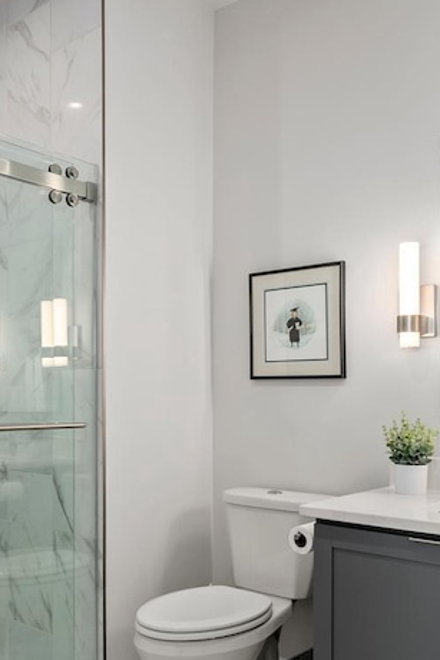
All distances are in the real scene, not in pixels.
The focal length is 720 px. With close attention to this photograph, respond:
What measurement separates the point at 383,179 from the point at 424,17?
19.7 inches

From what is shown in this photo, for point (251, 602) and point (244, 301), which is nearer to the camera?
point (251, 602)

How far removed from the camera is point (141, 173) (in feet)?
8.98

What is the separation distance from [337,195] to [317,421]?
2.63 feet

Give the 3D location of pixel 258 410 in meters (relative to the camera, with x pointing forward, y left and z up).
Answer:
(2.77, -0.15, -0.32)

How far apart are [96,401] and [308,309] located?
83 cm

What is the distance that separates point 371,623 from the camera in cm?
176

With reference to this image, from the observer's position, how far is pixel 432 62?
7.95 ft

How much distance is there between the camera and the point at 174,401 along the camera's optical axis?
2.77 metres

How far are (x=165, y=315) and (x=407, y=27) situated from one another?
1.26 meters

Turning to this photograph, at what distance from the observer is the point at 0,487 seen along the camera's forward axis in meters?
2.25

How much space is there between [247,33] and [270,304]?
1.08 meters

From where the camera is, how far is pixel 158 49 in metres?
2.85

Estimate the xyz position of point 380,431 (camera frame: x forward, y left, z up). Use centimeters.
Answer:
(240, -54, -35)

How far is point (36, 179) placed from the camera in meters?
2.41

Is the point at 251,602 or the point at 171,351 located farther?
the point at 171,351

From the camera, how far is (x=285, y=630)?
8.10ft

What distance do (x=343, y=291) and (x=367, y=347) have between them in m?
0.22

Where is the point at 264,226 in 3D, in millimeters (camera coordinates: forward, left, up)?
(2832, -171, 382)

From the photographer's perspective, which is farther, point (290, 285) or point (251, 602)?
point (290, 285)

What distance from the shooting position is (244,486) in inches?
109
